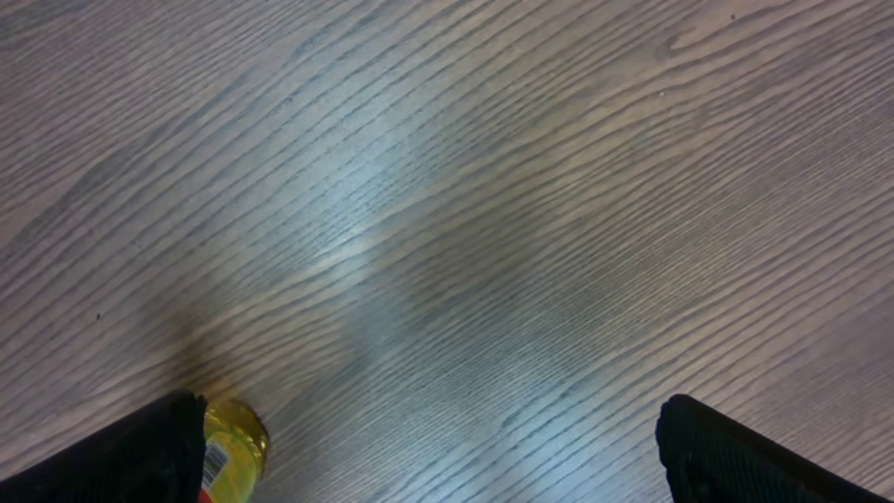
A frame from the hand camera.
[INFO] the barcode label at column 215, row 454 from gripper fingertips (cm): 22.3
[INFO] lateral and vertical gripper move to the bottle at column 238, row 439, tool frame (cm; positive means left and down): [12.7, 15.0]
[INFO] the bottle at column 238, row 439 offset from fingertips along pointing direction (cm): 13.0
